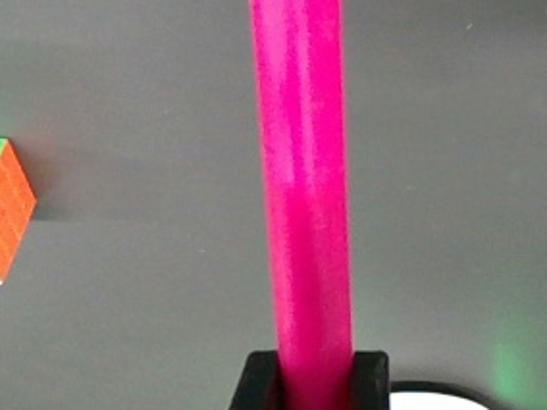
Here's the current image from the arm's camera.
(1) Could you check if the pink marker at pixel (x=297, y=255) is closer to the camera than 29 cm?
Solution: Yes
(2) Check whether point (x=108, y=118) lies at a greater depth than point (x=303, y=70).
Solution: Yes
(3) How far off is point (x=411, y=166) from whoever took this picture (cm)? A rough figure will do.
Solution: 41
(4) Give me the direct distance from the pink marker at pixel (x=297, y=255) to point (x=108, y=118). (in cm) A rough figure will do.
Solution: 29
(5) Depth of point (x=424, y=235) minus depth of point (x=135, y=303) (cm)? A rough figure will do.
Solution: -11
